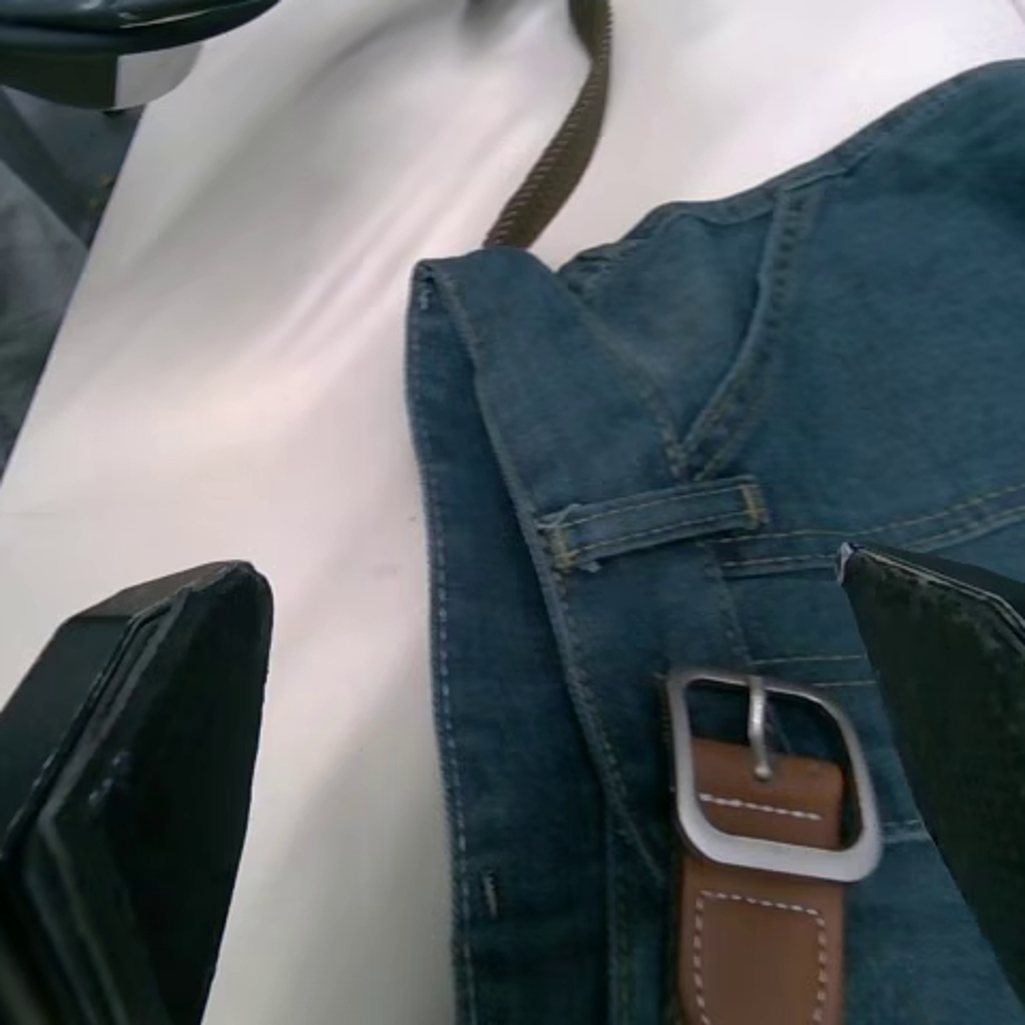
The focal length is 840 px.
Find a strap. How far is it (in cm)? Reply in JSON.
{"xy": [763, 949], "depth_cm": 14.3}
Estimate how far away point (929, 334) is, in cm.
23.2
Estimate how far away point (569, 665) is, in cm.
17.2
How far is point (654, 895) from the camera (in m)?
0.15
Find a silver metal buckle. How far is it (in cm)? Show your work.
Location: (771, 859)
Opposite edges: (767, 680), (782, 872)
Size in the image = √((782 - 767)² + (872 - 680)²) = 193 px
Actual size ≈ 3.5 cm
Distance = focal length × actual size / size in the image = 840 × 3.5 / 193 = 15.2 cm
